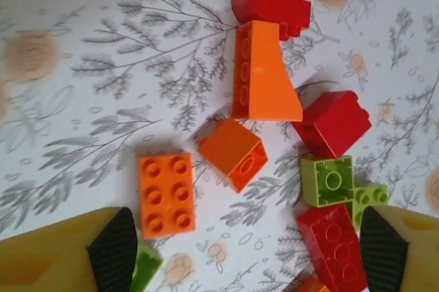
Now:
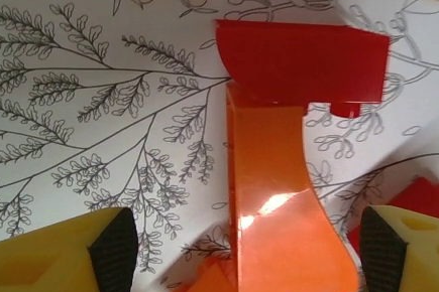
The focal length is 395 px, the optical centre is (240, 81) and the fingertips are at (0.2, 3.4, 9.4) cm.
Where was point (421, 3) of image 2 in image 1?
[319, 7]
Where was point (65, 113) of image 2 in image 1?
[157, 31]
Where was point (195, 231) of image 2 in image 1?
[214, 108]
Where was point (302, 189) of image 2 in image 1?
[280, 64]
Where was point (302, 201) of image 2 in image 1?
[279, 68]
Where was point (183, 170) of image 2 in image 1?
[211, 71]
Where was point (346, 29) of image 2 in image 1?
out of view
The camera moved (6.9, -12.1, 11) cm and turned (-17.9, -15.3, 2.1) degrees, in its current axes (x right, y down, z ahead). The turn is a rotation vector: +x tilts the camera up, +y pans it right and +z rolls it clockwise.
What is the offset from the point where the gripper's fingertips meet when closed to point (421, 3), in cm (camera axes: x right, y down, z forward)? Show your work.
Match in image 1: (319, 7)
Lens distortion: small
Without the rotation = (319, 7) rotated by (17.9, 15.3, -2.1) degrees = (451, -156)
Parallax in y = -156 − 3 = -159 px
Pixels from centre = -156 − 81 = -237 px
Depth = (focal length × move down − pixels from centre × move ahead) / parallax = (395 × (-12.1) − (-237) × 11) / (-159) = (-4779.5 − (-2607)) / (-159) = -2172.5 / (-159) = 13.7 cm
Right of the camera = (x − centre x) × depth / focal length = (421 − 240) × 13.7 / 395 = 6.3 cm
Down from the camera = (y − centre y) × depth / focal length = (3 − 81) × 13.7 / 395 = -2.7 cm
Offset = (right, down, depth) − fingertips = (6.3, -2.7, 13.7) − (0.2, 3.4, 9.4) = (6.1, -6.1, 4.3) cm
Is that point where the fingertips would close? no
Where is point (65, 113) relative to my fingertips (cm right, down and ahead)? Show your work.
Match in image 1: (157, 31)
Lens distortion: small
Without the rotation = (157, 31) rotated by (17.9, 15.3, -2.1) degrees = (258, -101)
Parallax in y = -101 − 113 = -214 px
Pixels from centre = -101 − 81 = -182 px
Depth = (focal length × move down − pixels from centre × move ahead) / parallax = (395 × (-12.1) − (-182) × 11) / (-214) = (-4779.5 − (-2002)) / (-214) = -2777.5 / (-214) = 13.0 cm
Right of the camera = (x − centre x) × depth / focal length = (65 − 240) × 13.0 / 395 = -5.8 cm
Down from the camera = (y − centre y) × depth / focal length = (113 − 81) × 13.0 / 395 = 1.1 cm
Offset = (right, down, depth) − fingertips = (-5.8, 1.1, 13.0) − (0.2, 3.4, 9.4) = (-6.0, -2.3, 3.6) cm
Is that point where the fingertips would close? no
